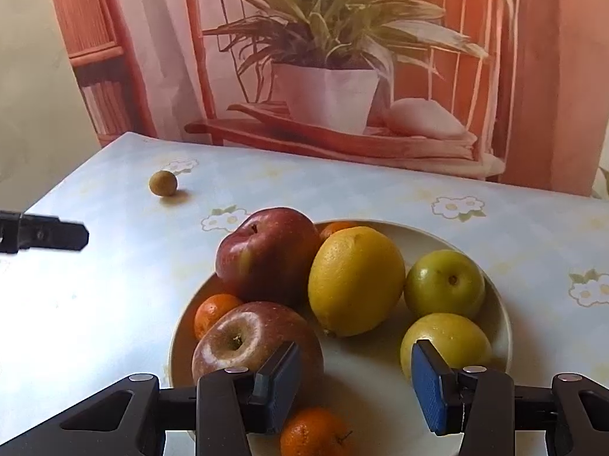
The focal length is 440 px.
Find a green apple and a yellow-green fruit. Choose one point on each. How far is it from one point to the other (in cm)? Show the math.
Green apple: at (442, 283), depth ≈ 23.9 cm
Yellow-green fruit: at (358, 270), depth ≈ 23.4 cm
Offset in the image plane ≈ 4.7 cm
Depth offset = 23.9 - 23.4 = 0.5 cm
Distance = sqrt(offset in the image plane^2 + depth offset^2) = sqrt(4.7^2 + 0.5^2) = 4.7 cm
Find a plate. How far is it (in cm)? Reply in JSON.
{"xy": [368, 389], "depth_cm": 23.7}
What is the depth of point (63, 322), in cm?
29.5
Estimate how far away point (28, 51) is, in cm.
68.2
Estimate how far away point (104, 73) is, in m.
0.604
